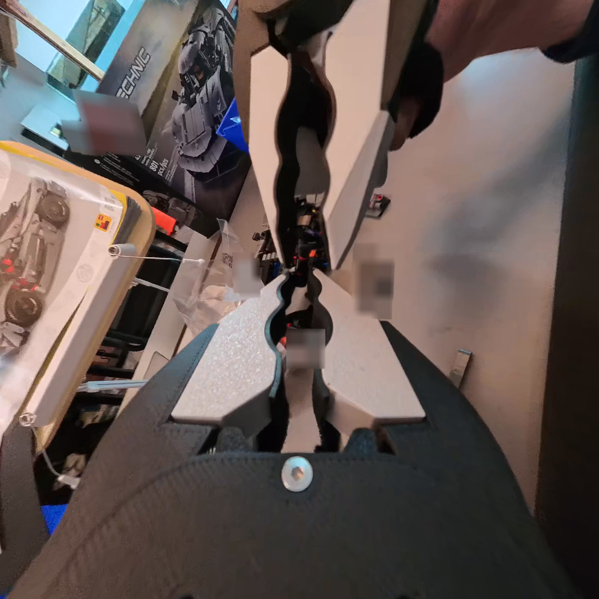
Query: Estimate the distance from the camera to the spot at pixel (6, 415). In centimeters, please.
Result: around 25.0 cm
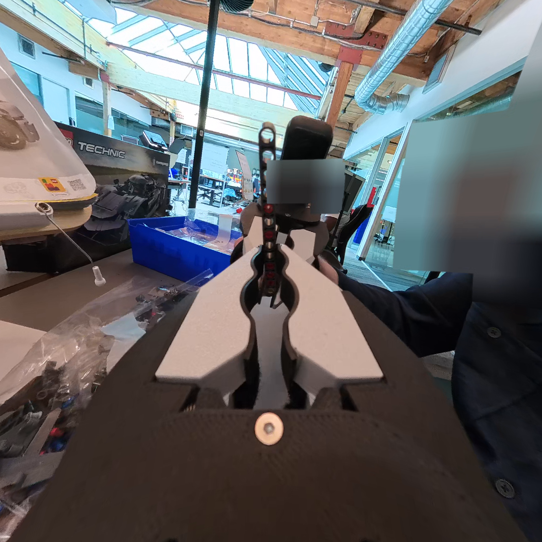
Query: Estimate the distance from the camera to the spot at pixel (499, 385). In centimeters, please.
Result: around 27.7 cm
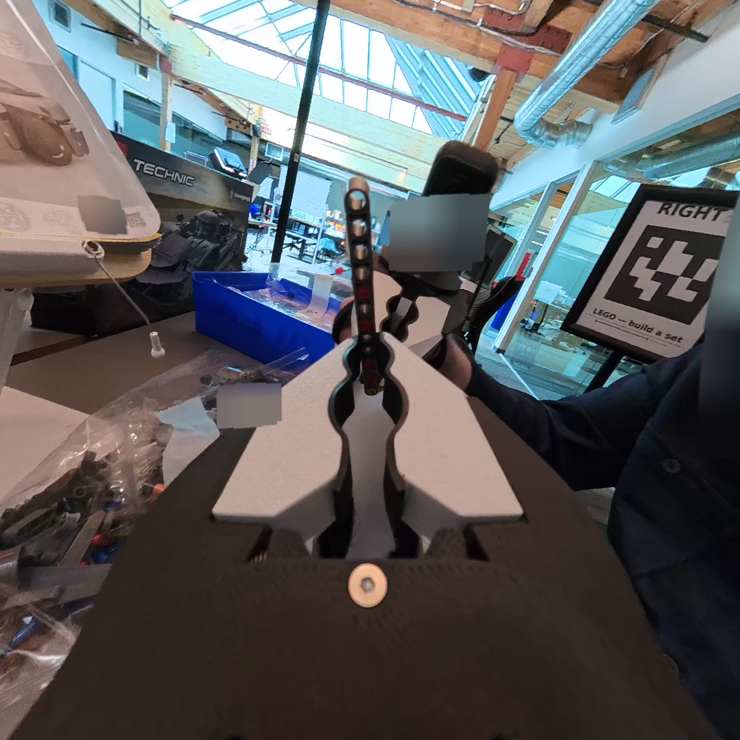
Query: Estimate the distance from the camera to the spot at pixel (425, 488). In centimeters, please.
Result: around 6.8 cm
